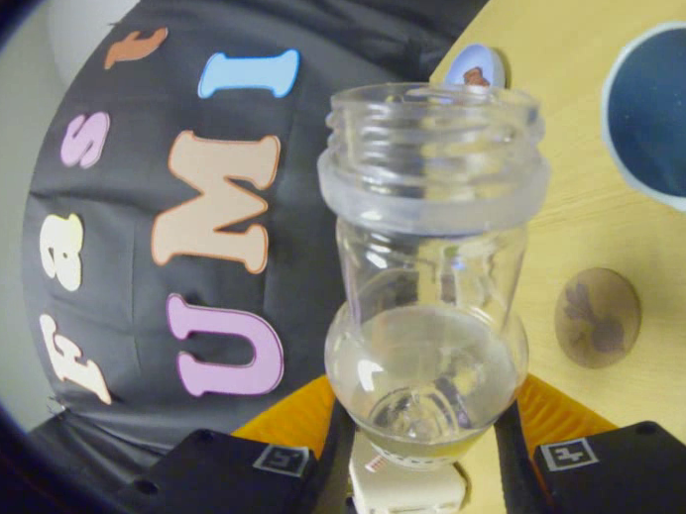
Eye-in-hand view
which one closer to camera, the point at [526, 46] or the point at [321, 320]? Reply in plain English.
The point at [526, 46], it seems.
What depth would a depth sensor at the camera report for the point at [595, 182] (cm)? Reply in plain English.
Depth: 20.2 cm.
Depth-wise, the point at [547, 284] or the point at [473, 423]: which comes first? Reply in plain English.
The point at [473, 423] is nearer the lens.
Judging from the image, how far is the point at [473, 423] from the point at [595, 182] (cm)? Reply in plain English.
roughly 24.3 cm
What's the camera depth reading for the point at [186, 98] (cm)? Reply in plain English.
Depth: 71.2 cm.
Compute the depth of the point at [454, 408] in camera coordinates. Report lengths in cm. Reply in plain English.
Close to 8.6 cm.
How far do you reckon the point at [526, 46] is from the point at [454, 408] (cm)? Reply in plain English.
Looks like 48.1 cm.
